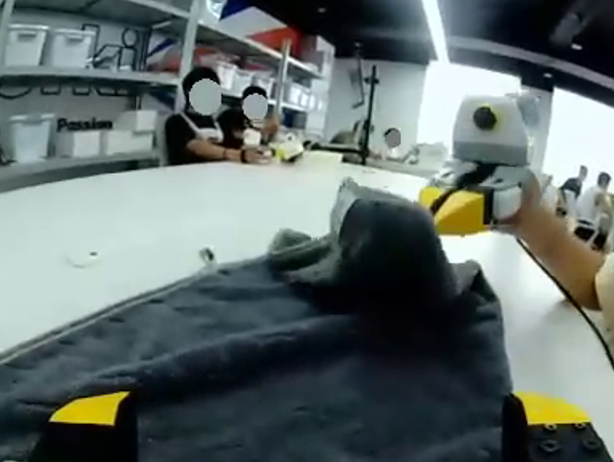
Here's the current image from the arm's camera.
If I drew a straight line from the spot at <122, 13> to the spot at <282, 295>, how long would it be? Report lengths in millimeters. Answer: 2842
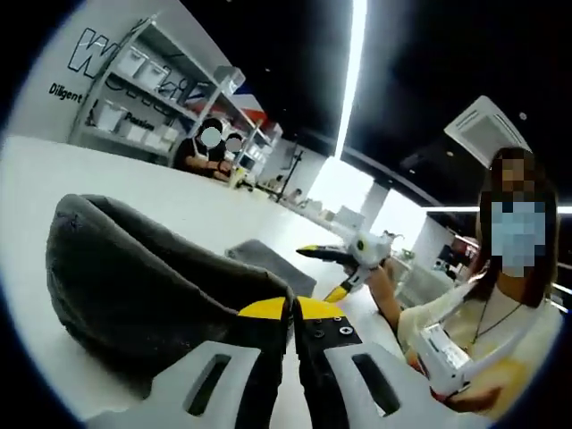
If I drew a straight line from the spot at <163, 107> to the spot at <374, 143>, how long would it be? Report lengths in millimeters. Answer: 4615
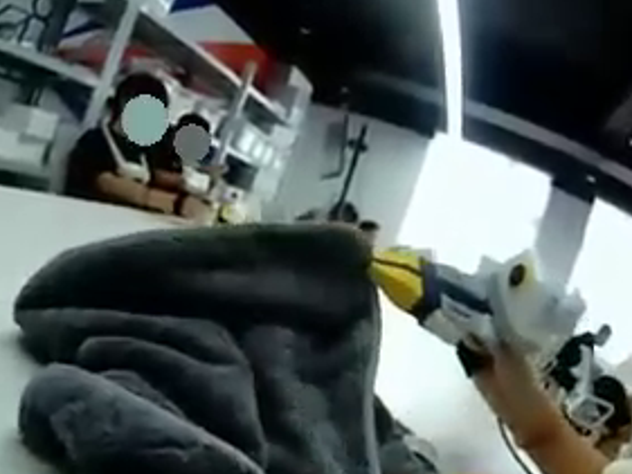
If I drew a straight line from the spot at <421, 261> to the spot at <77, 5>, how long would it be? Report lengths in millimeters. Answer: 3197
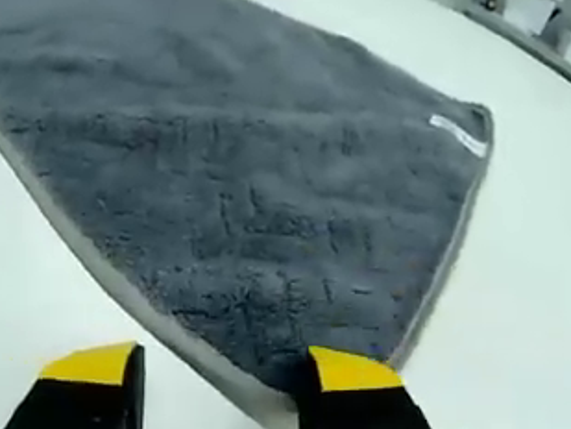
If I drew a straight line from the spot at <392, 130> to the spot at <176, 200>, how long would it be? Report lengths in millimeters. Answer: 164
